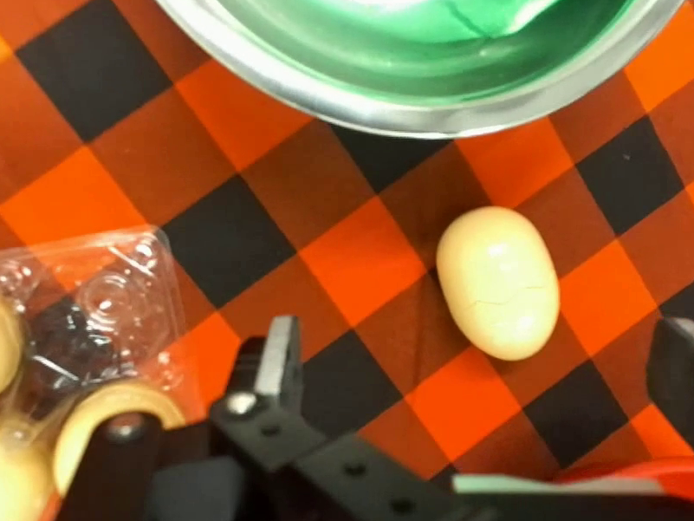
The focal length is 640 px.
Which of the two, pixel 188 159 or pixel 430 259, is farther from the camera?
pixel 430 259

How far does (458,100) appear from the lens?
19.8cm

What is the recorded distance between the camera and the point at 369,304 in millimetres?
270

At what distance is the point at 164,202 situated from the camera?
25.0 cm

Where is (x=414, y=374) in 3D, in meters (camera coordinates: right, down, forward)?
(0.030, 0.050, 0.278)

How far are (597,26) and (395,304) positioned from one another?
0.429ft

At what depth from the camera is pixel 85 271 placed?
0.245 m

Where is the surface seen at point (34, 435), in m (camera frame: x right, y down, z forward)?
(-0.104, 0.059, 0.213)

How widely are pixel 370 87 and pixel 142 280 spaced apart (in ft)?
0.392

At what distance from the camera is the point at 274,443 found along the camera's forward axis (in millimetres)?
105

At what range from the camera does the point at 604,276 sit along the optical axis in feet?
0.949

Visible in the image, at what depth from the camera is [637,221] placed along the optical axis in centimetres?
28.9

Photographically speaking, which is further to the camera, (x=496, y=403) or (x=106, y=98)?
(x=496, y=403)

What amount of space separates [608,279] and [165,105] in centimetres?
20.6

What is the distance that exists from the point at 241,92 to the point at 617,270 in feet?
0.604

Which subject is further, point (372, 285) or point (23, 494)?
point (372, 285)

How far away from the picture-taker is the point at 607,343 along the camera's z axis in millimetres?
294

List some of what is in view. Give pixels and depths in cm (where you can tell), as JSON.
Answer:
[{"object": "clear carton", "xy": [169, 302]}, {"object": "silver bowl", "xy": [404, 121], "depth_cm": 19.0}, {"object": "egg", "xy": [498, 283], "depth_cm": 23.6}]
